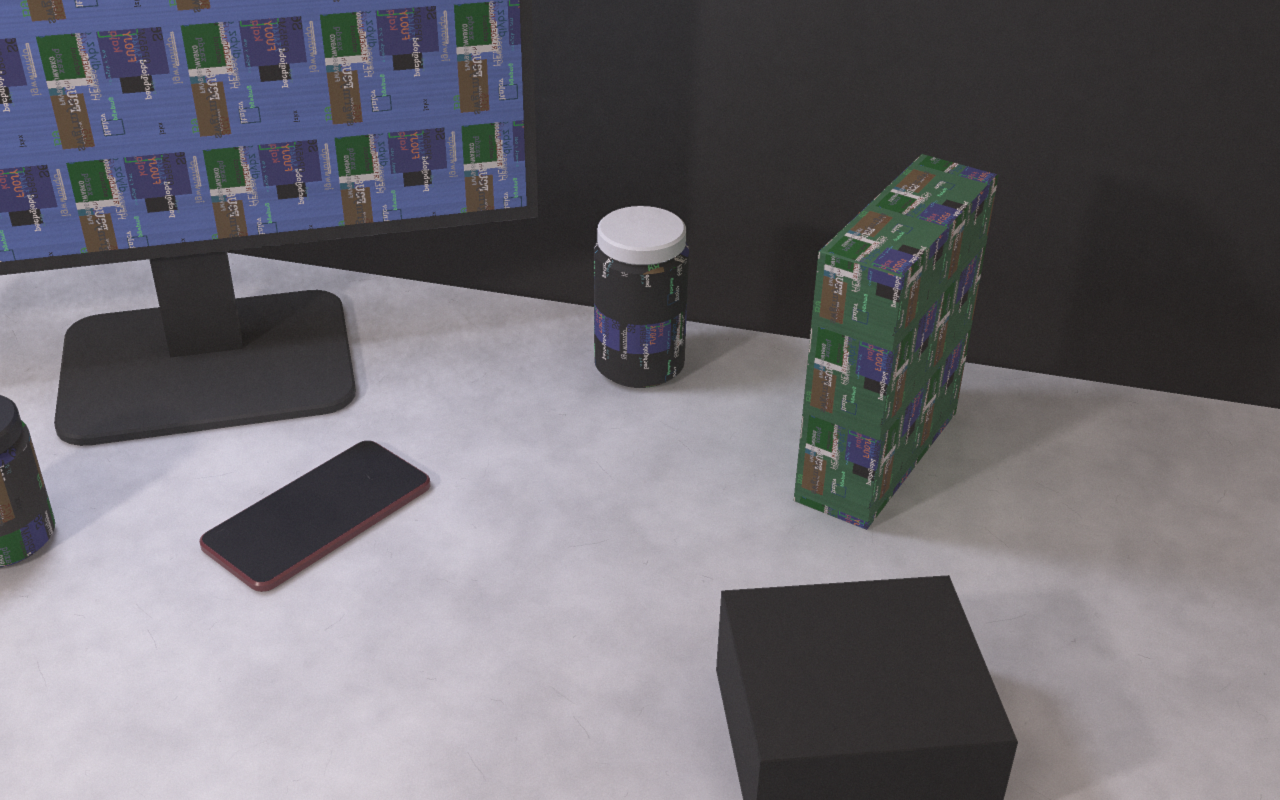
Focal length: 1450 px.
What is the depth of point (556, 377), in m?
1.143
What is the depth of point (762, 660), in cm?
80.8
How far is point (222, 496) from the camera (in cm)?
102.0
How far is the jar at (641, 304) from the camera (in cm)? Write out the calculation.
Physical size ≈ 13.8 cm
Edge pixels: (641, 206), (641, 387)
Apparent size = 387 − 206 = 181 px
Distance from the camera = focal length × physical size ÷ apparent size = 1450 × 13.8 ÷ 181 = 110.6 cm
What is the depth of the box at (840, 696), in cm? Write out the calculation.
Physical size ≈ 15.3 cm
Edge pixels: (723, 704), (994, 686)
Apparent size = √((994 − 723)² + (704 − 686)²) = 272 px
Distance from the camera = focal length × physical size ÷ apparent size = 1450 × 15.3 ÷ 272 = 81.6 cm
